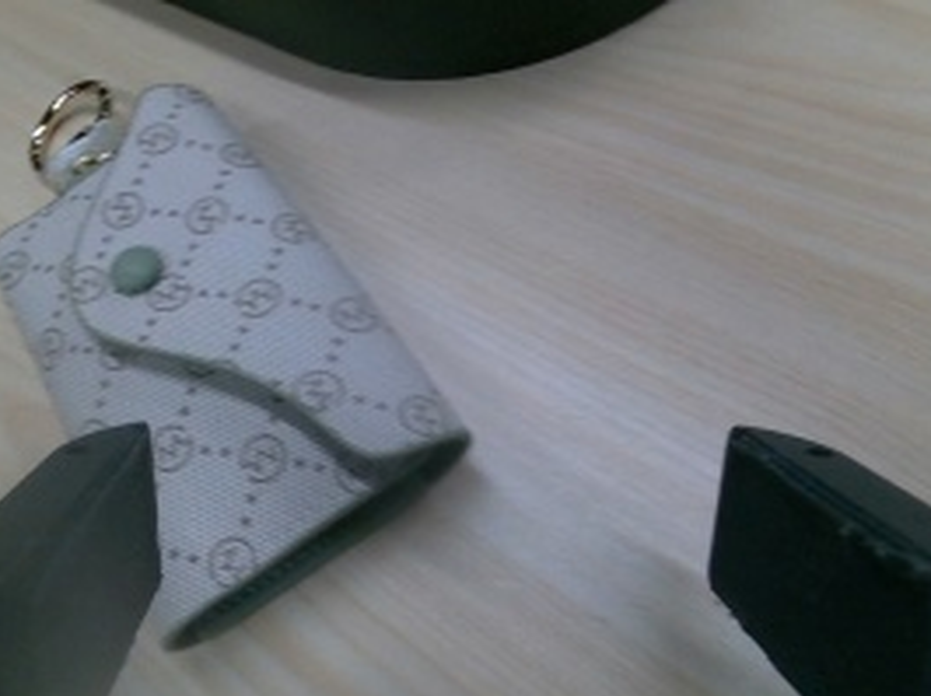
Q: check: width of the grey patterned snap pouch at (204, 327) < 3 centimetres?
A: No.
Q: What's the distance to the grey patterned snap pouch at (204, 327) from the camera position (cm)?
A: 13.8
